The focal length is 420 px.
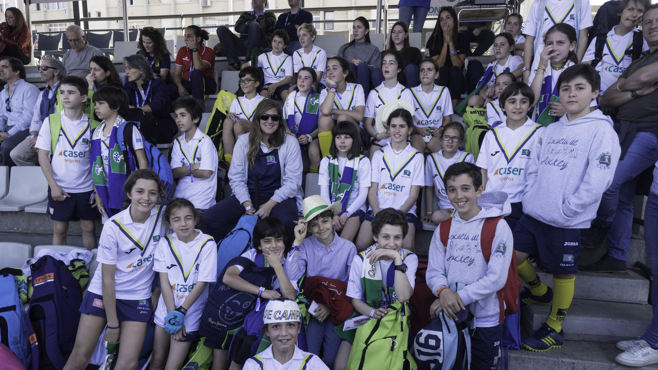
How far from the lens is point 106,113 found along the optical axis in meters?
3.30

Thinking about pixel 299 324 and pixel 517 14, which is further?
pixel 517 14

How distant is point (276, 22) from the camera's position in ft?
20.1

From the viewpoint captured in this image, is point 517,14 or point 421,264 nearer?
point 421,264

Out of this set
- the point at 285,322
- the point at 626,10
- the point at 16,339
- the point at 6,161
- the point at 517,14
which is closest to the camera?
the point at 285,322

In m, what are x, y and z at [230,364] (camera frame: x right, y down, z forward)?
(-0.58, 1.06, 2.49)

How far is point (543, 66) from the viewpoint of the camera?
328 centimetres

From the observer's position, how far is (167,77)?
5.01m

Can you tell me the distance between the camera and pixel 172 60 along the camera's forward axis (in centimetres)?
738

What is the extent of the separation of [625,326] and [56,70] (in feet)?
18.4

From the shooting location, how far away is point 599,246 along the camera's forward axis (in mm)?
3143

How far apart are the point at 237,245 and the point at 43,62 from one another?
3397 mm

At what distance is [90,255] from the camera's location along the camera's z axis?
310 centimetres

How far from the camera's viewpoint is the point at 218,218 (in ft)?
11.1

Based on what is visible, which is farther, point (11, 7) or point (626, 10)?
point (11, 7)

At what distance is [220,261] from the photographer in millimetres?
2896

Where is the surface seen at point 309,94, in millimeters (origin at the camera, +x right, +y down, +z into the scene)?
(-199, -917, 4273)

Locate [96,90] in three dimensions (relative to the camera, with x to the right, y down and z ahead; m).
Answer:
(-2.29, -0.94, 4.16)

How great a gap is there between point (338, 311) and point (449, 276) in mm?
662

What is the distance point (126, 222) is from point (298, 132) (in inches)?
79.4

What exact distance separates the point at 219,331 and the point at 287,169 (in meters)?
1.50

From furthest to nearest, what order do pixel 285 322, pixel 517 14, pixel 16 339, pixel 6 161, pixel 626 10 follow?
pixel 517 14
pixel 6 161
pixel 626 10
pixel 16 339
pixel 285 322

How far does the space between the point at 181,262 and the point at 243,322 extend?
21.5 inches
